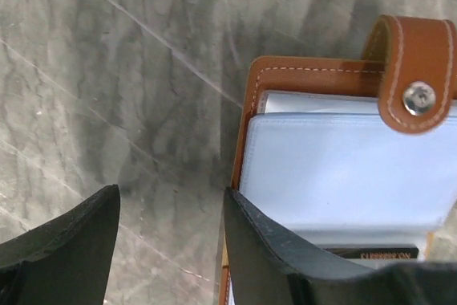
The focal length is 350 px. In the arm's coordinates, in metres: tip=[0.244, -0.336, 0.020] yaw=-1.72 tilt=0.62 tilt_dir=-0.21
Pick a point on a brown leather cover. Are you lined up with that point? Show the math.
Brown leather cover: pixel (414, 42)
Going straight down, the gripper lands at: (171, 187)
Error right in the image ≈ 0.074 m
Error up in the image ≈ 0.063 m
Image right, in the arm's axes = (cos(yaw), sin(yaw)) = (cos(-1.72), sin(-1.72)) = (-0.149, -0.989)
Image up, in the arm's axes = (-sin(yaw), cos(yaw)) = (0.989, -0.149)
Move = error right · image right + error up · image up = 0.074 · (-0.149, -0.989) + 0.063 · (0.989, -0.149) = (0.051, -0.083) m
Goal = tip + move = (0.244, -0.336) + (0.051, -0.083) = (0.295, -0.419) m
Length of the move = √(0.051² + (-0.083)²) = 0.097 m
Lined up (within 0.02 m)? 0.097 ≥ 0.02, so no
